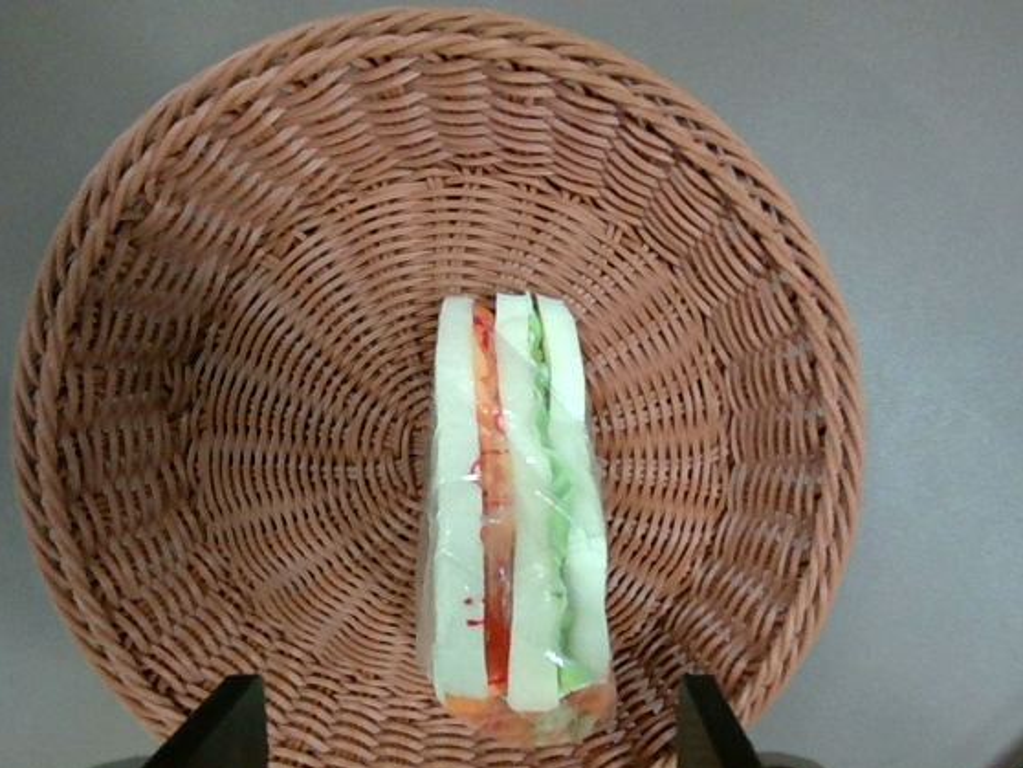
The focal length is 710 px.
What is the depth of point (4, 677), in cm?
31.8
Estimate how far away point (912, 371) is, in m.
0.289
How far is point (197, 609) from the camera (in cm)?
28.2
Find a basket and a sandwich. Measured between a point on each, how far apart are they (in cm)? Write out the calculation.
Basket: pixel (171, 365), depth ≈ 27.5 cm
Sandwich: pixel (517, 532), depth ≈ 20.1 cm
Difference across the image ≈ 15.0 cm
Depth difference = 27.5 - 20.1 = 7.4 cm
Straight-line distance = √(difference across the image² + depth difference²) = √(15.0² + 7.4²) = 16.7 cm
